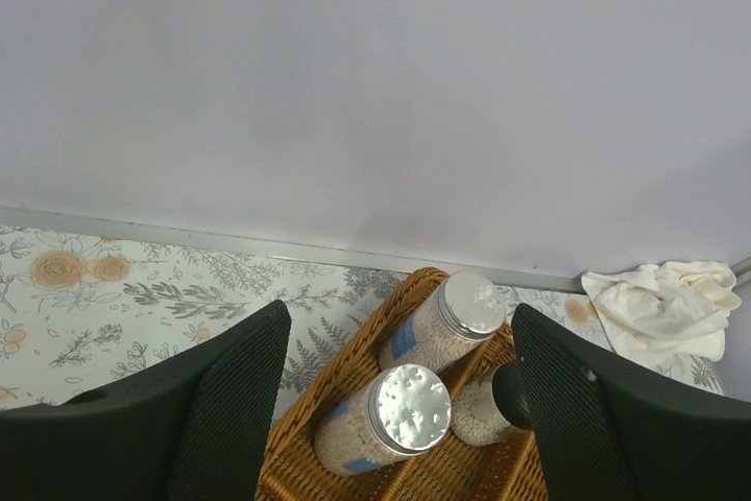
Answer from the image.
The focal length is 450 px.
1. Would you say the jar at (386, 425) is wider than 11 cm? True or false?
False
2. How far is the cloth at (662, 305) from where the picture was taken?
Approx. 65.7 cm
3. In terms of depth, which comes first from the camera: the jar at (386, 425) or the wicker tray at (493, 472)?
The jar
